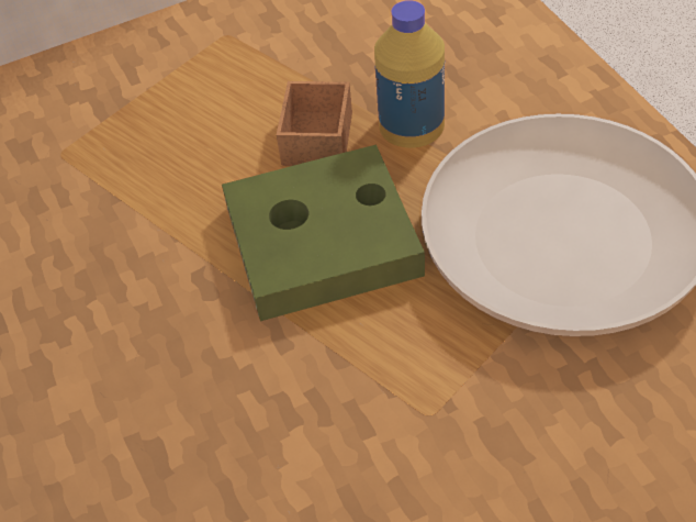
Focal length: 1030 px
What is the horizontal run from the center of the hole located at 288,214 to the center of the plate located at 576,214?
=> 24.5 centimeters.
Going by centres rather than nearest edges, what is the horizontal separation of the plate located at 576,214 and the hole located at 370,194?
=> 17.4 centimeters.
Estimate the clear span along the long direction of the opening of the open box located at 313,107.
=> 7.0 centimeters.
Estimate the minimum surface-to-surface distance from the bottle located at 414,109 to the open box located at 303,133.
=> 2.9 centimeters.
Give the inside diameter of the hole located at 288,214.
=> 3.6 centimeters.
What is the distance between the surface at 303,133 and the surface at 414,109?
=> 10.7 centimeters.
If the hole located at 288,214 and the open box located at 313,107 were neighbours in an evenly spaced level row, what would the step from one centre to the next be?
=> 13.2 centimeters.
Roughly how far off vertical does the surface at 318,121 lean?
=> 90 deg.
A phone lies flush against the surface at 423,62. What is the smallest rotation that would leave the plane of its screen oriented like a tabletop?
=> 55 deg.
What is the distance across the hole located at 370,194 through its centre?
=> 2.8 centimeters.
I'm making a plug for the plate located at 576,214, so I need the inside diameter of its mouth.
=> 24.4 centimeters.
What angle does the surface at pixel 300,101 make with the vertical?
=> 0 deg.
